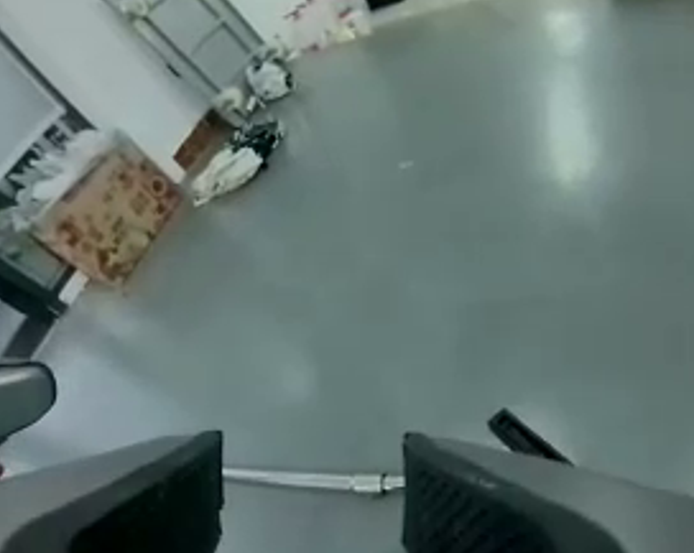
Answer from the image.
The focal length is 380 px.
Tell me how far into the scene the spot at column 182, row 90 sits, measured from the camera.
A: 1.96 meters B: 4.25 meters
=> A
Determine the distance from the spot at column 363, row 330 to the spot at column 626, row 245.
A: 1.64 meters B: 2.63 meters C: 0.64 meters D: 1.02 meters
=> C
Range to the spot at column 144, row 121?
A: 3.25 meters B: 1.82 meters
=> B
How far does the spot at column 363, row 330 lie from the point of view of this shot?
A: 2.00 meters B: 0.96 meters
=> B
